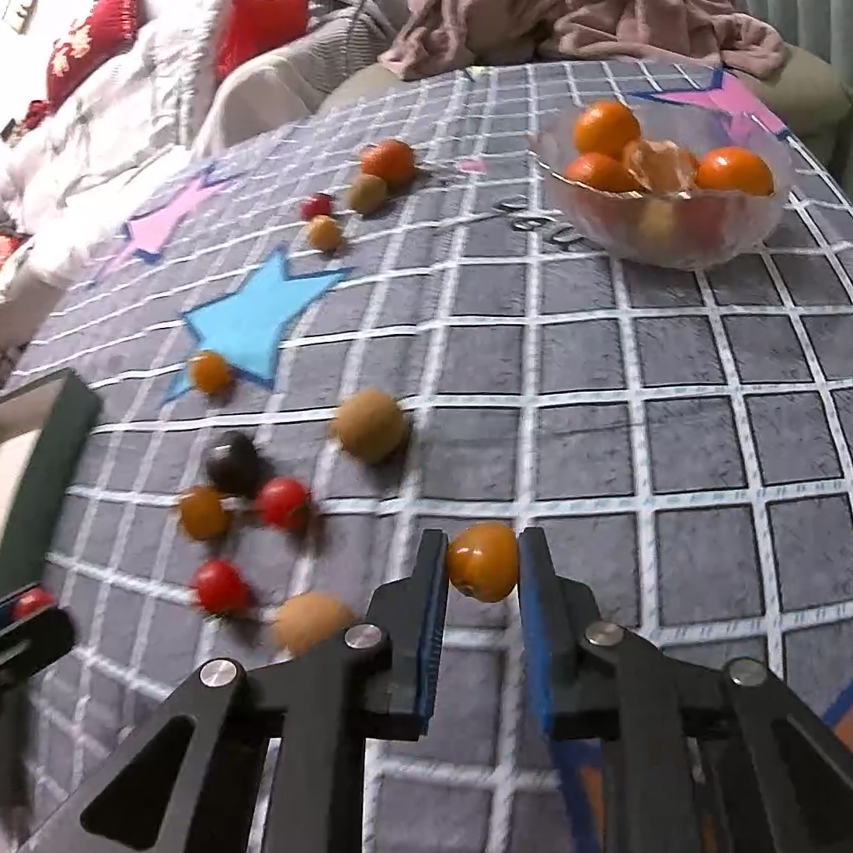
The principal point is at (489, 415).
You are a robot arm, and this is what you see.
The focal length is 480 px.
Q1. Give three numbers, x, y, z, in m: the position of the blue star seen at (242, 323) relative to the camera, with axes x right, y down, z forward.
A1. (-0.137, -0.059, 0.250)

